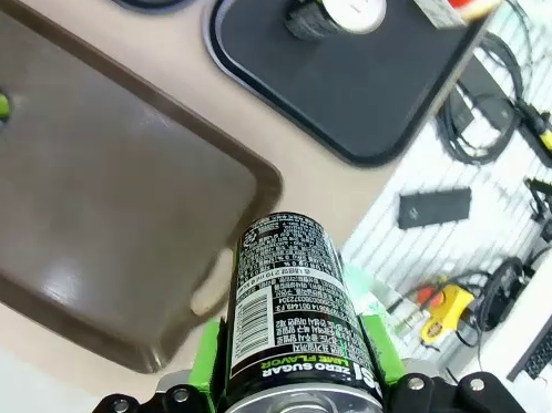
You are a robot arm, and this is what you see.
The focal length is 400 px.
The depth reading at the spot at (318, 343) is 0.111 m.
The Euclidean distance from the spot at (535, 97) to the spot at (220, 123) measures 0.659 m.
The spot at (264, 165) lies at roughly 0.400 m from the camera.
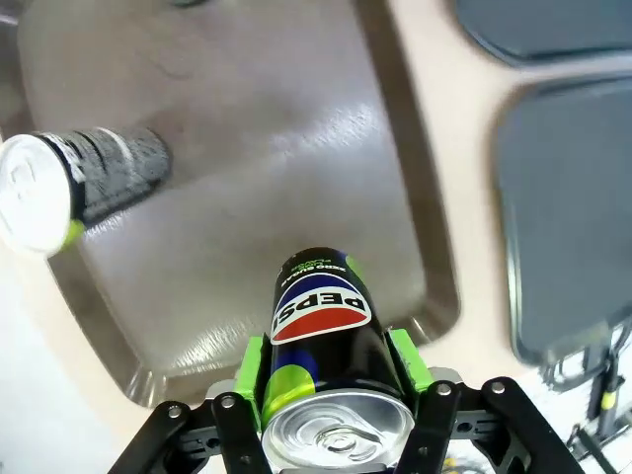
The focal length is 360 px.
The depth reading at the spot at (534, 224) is 0.250 m.
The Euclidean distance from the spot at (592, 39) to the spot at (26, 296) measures 0.558 m.
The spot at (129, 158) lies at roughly 0.164 m from the camera.
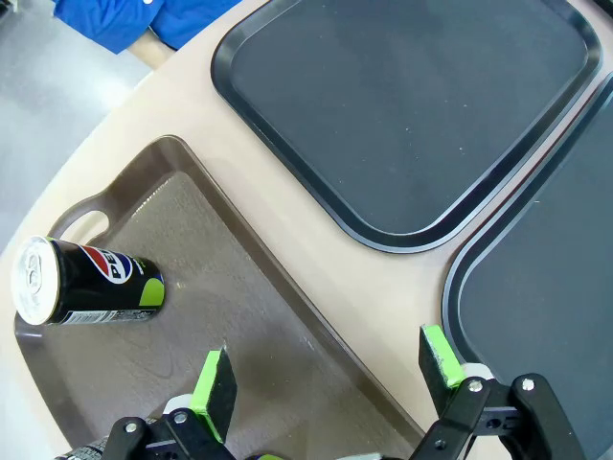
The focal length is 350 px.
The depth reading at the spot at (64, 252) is 0.160 m.
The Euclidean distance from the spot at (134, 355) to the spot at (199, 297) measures 0.085 m.
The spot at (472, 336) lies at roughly 0.222 m from the camera.
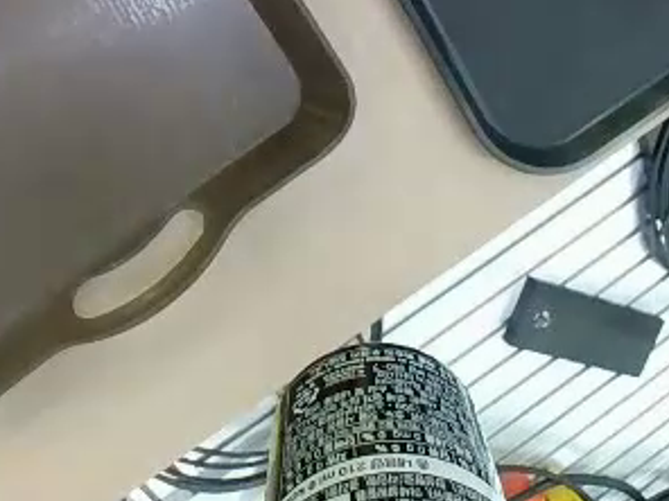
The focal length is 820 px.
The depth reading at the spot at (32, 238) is 0.412 m.
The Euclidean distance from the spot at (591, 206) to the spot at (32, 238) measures 0.459 m.
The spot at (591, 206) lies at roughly 0.674 m from the camera.
